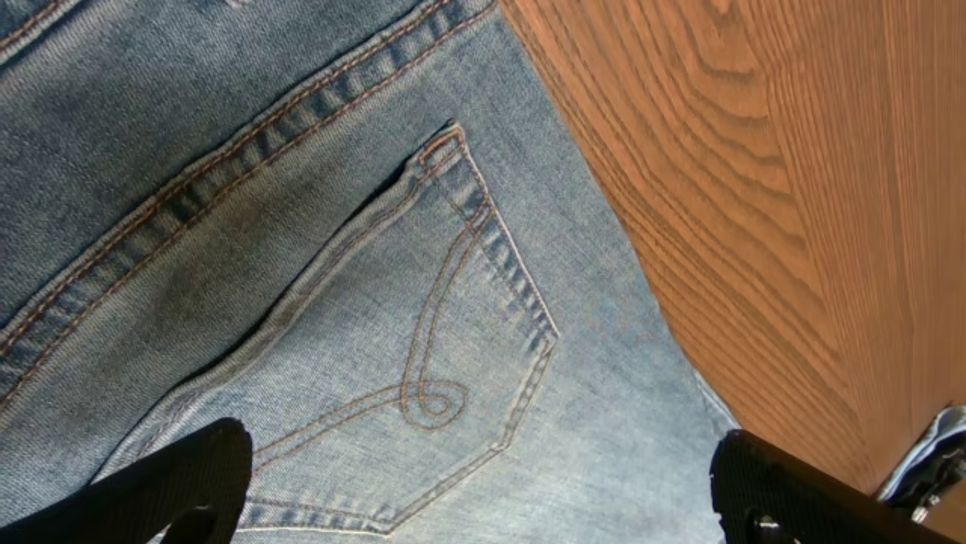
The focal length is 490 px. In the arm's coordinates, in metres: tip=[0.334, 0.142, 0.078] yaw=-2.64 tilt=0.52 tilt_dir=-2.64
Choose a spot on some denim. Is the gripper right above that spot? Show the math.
Denim: pixel (320, 259)
Where the gripper would land: (349, 270)
Offset right in the image ≈ -0.009 m
Offset up in the image ≈ 0.006 m
Image right, in the arm's axes = (cos(yaw), sin(yaw)) = (cos(-2.64), sin(-2.64)) = (-0.877, -0.481)
Image up, in the arm's axes = (-sin(yaw), cos(yaw)) = (0.481, -0.877)
Move = offset right × image right + offset up × image up = -0.009 × (-0.877, -0.481) + 0.006 × (0.481, -0.877) = (0.011, -0.001) m
Target = tip + move = (0.334, 0.142) + (0.011, -0.001) = (0.345, 0.141) m
Length of the move = √(0.011² + (-0.001)²) = 0.011 m
Lined up (within 0.02 m)? 0.011 < 0.02, so yes
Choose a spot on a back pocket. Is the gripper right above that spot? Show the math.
Back pocket: pixel (378, 384)
Where the gripper would land: (349, 270)
Offset right in the image ≈ 0.005 m
Offset up in the image ≈ -0.051 m
Image right, in the arm's axes = (cos(yaw), sin(yaw)) = (cos(-2.64), sin(-2.64)) = (-0.877, -0.481)
Image up, in the arm's axes = (-sin(yaw), cos(yaw)) = (0.481, -0.877)
Move = offset right × image right + offset up × image up = 0.005 × (-0.877, -0.481) + (-0.051) × (0.481, -0.877) = (-0.029, 0.042) m
Target = tip + move = (0.334, 0.142) + (-0.029, 0.042) = (0.305, 0.184) m
Length of the move = √((-0.029)² + 0.042²) = 0.051 m
Lined up (within 0.02 m)? 0.051 ≥ 0.02, so no
